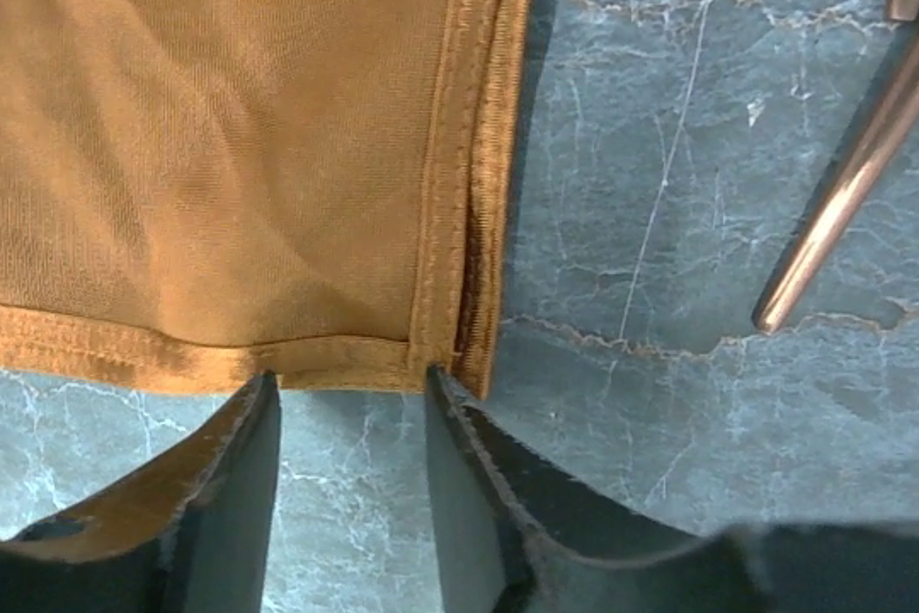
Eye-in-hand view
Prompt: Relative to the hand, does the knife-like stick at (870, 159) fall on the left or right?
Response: Right.

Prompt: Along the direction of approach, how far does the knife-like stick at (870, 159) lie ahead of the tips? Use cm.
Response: 1.2cm.

